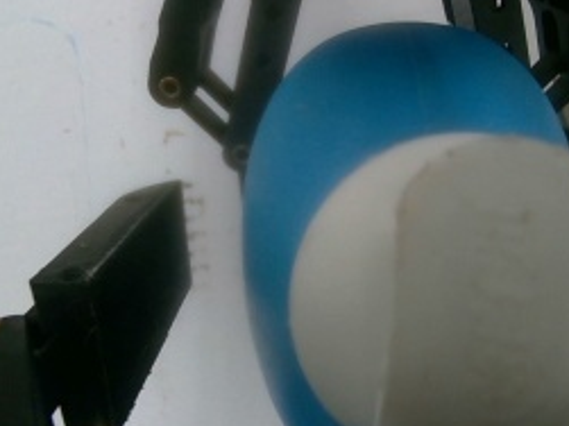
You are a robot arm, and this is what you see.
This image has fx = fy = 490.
The z-distance from the camera to the spot at (415, 30) is 7.6 cm.
The white cap @ (461, 297) has a depth from the camera of 3.7 cm.
Measured from the camera, the spot at (166, 105) is 9.4 cm away.
Judging by eye, the spot at (82, 30) is 32.7 cm from the camera.
A string stretched from the spot at (82, 30) to the white cap @ (461, 297) would measure 34.8 cm.
Judging by eye, the spot at (198, 338) is 33.1 cm from the camera.
The estimated distance from the spot at (415, 30) to the spot at (166, 105) is 4.7 cm.
